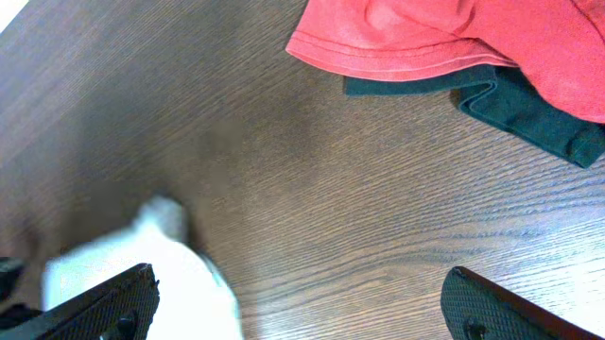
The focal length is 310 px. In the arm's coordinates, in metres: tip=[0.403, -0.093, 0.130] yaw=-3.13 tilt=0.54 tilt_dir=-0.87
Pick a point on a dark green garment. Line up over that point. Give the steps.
Dark green garment: at (501, 99)
Where the gripper would land: (368, 213)
Gap right in the picture ≈ 0.082 m
Gap up in the picture ≈ 0.077 m
Picture right, in the arm's axes = (cos(yaw), sin(yaw)) = (cos(-3.13), sin(-3.13)) = (-1.000, -0.012)
Picture up, in the arm's axes = (-sin(yaw), cos(yaw)) = (0.012, -1.000)
Move = gap right × picture right + gap up × picture up = 0.082 × (-1.000, -0.012) + 0.077 × (0.012, -1.000) = (-0.081, -0.078) m
Target = tip + move = (0.403, -0.093) + (-0.081, -0.078) = (0.322, -0.171) m
Length of the move = √((-0.081)² + (-0.078)²) = 0.112 m
Lined up already (within 0.02 m)? 0.112 ≥ 0.02, so no
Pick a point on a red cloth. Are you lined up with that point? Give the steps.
Red cloth: at (395, 41)
Where the gripper would land: (368, 213)
Gap right in the picture ≈ 0.018 m
Gap up in the picture ≈ 0.121 m
Picture right, in the arm's axes = (cos(yaw), sin(yaw)) = (cos(-3.13), sin(-3.13)) = (-1.000, -0.012)
Picture up, in the arm's axes = (-sin(yaw), cos(yaw)) = (0.012, -1.000)
Move = gap right × picture right + gap up × picture up = 0.018 × (-1.000, -0.012) + 0.121 × (0.012, -1.000) = (-0.017, -0.121) m
Target = tip + move = (0.403, -0.093) + (-0.017, -0.121) = (0.386, -0.214) m
Length of the move = √((-0.017)² + (-0.121)²) = 0.122 m
Lined up (within 0.02 m)? 0.122 ≥ 0.02, so no
